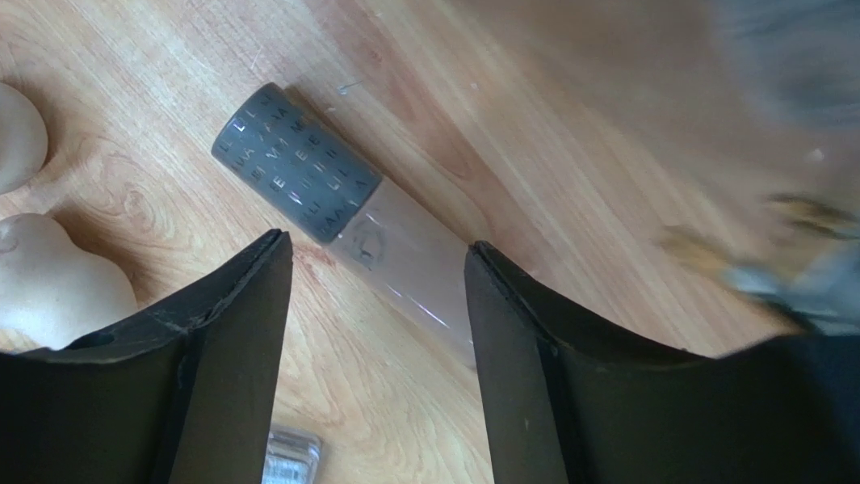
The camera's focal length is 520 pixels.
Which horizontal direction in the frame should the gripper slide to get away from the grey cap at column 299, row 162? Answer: right
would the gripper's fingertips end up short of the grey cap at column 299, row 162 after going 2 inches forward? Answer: No
